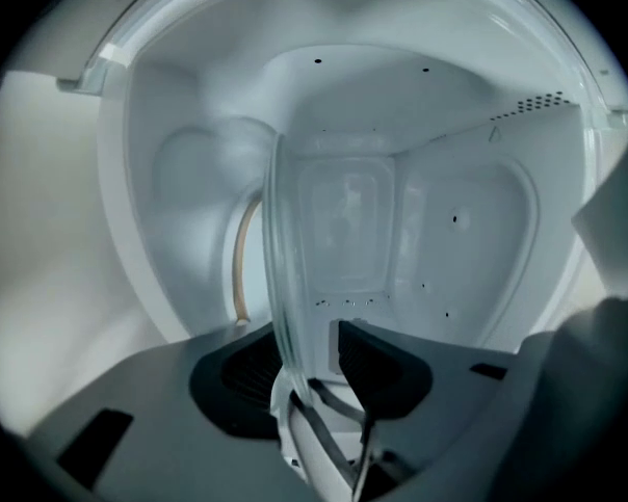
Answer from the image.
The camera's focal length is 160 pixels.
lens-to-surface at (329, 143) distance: 19.4cm
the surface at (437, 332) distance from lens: 15.4cm
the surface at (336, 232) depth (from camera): 28.0cm
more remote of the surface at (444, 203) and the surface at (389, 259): the surface at (389, 259)
